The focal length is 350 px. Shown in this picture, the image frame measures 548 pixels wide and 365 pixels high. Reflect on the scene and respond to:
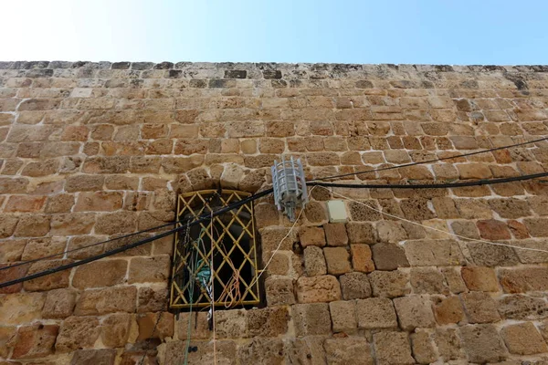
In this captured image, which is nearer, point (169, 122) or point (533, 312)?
point (533, 312)

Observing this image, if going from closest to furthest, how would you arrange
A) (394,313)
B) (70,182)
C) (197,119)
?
(394,313)
(70,182)
(197,119)

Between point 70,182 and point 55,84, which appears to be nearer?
point 70,182

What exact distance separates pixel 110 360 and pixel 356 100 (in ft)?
11.6

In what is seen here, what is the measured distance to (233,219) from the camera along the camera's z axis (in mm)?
3156

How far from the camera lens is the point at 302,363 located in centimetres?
240

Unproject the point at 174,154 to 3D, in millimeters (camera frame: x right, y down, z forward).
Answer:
(-997, -280, 3496)

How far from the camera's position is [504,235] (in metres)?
3.17

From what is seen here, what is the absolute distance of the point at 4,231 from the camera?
2.89 meters

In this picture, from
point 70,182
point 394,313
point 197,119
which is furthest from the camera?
point 197,119

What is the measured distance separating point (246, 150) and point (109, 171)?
134 centimetres

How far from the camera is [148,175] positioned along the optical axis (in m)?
3.32

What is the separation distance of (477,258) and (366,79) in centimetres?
250

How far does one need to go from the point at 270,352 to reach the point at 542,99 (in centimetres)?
463

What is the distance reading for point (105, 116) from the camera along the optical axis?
12.3ft

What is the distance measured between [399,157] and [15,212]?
3.67 m

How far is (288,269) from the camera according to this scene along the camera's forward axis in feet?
9.33

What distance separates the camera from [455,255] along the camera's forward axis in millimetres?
2998

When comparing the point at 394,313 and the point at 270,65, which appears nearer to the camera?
the point at 394,313

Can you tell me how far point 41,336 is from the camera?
2438mm

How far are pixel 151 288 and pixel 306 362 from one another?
128 centimetres

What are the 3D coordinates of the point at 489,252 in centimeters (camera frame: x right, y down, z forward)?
(188, 61, 304)

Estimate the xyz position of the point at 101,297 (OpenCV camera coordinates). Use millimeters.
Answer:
(-1299, 865, 2623)
